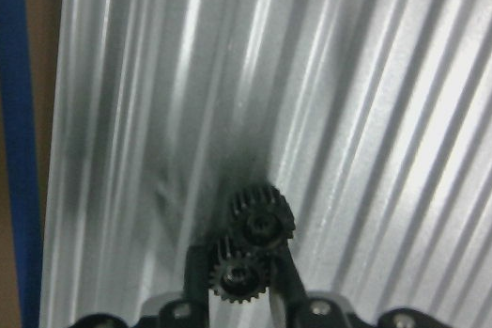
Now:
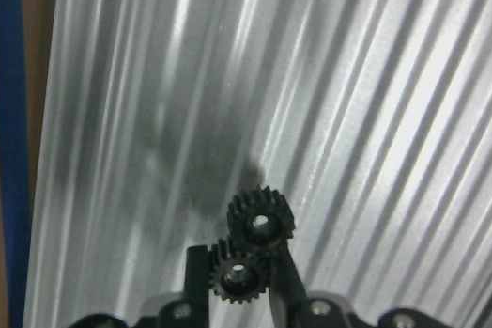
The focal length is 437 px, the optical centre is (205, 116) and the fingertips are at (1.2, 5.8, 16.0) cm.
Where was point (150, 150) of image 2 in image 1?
[162, 175]
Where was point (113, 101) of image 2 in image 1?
[122, 126]
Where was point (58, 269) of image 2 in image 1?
[72, 299]
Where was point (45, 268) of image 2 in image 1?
[58, 299]
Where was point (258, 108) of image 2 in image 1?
[272, 128]
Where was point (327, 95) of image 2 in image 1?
[344, 112]
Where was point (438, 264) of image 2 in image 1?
[469, 284]
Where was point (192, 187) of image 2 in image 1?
[207, 211]
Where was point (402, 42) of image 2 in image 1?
[421, 55]
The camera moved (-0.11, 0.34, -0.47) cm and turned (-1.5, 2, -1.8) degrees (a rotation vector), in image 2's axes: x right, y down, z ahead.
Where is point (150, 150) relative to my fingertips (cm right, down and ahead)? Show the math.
Match in image 1: (162, 175)
Lens distortion: small
Without the rotation = (162, 175) rotated by (1.5, -2, 1.8) degrees = (145, 162)
Disparity in y = 162 − 150 = 12 px
Pixels from centre = 162 − 116 = 46 px
Depth = (focal length × move down − pixels from centre × move ahead) / disparity = (437 × 0.34 − 46 × (-0.47)) / 12 = (148.58 − (-21.62)) / 12 = 170.2 / 12 = 14.2 cm
Right of the camera = (x − centre x) × depth / focal length = (150 − 205) × 14.2 / 437 = -1.8 cm
Down from the camera = (y − centre y) × depth / focal length = (150 − 116) × 14.2 / 437 = 1.1 cm
Offset = (right, down, depth) − fingertips = (-1.8, 1.1, 14.2) − (1.2, 5.8, 16.0) = (-3.0, -4.7, -1.8) cm
Is that point where the fingertips would close? no
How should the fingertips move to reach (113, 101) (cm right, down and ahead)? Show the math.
Match in image 1: (122, 126)
Lens distortion: small
Without the rotation = (122, 126) rotated by (1.5, -2, 1.8) degrees = (106, 112)
Disparity in y = 112 − 101 = 11 px
Pixels from centre = 112 − 116 = -4 px
Depth = (focal length × move down − pixels from centre × move ahead) / disparity = (437 × 0.34 − (-4) × (-0.47)) / 11 = (148.58 − 1.88) / 11 = 146.7 / 11 = 13.3 cm
Right of the camera = (x − centre x) × depth / focal length = (113 − 205) × 13.3 / 437 = -2.8 cm
Down from the camera = (y − centre y) × depth / focal length = (101 − 116) × 13.3 / 437 = -0.5 cm
Offset = (right, down, depth) − fingertips = (-2.8, -0.5, 13.3) − (1.2, 5.8, 16.0) = (-4.0, -6.3, -2.7) cm
Is that point where the fingertips would close? no
